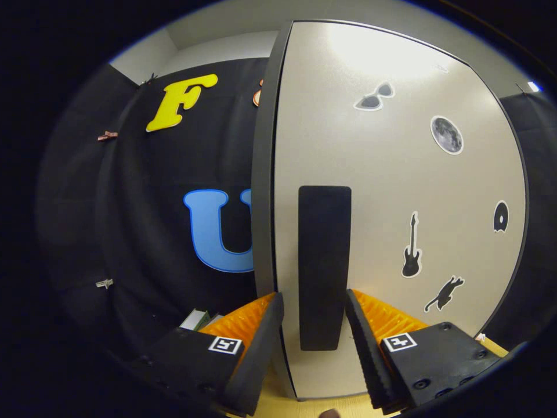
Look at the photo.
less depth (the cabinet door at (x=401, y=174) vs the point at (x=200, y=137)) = The cabinet door at (x=401, y=174).
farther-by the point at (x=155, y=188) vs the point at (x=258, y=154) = 42 centimetres.
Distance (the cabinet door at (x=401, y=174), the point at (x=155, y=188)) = 69 centimetres.
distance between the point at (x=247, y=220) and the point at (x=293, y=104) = 46 centimetres.
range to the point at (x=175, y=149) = 57 centimetres.
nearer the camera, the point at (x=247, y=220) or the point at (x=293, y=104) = The point at (x=293, y=104).
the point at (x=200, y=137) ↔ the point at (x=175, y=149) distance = 10 centimetres.
